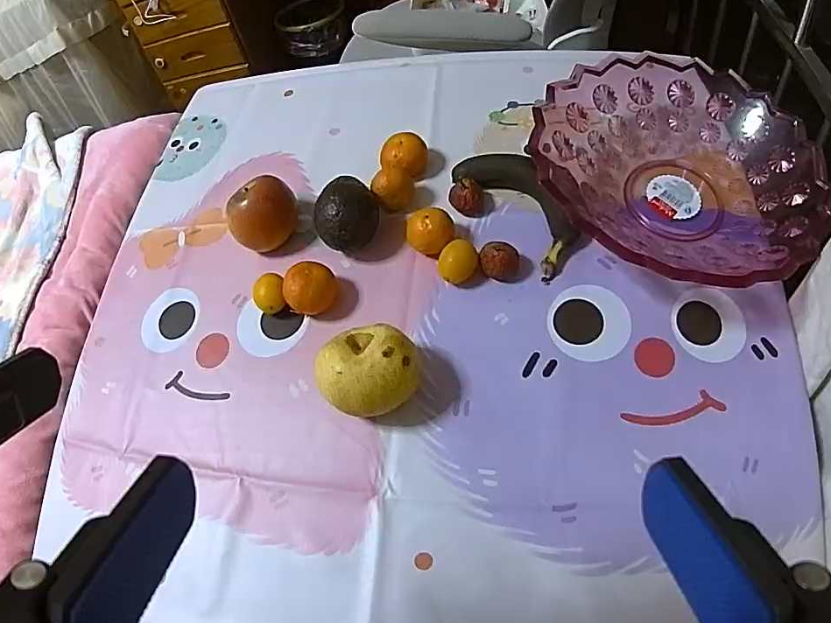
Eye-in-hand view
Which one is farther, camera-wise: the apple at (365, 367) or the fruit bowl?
The fruit bowl
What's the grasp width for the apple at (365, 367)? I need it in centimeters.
7.1 cm
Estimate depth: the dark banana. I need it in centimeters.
46.9 cm
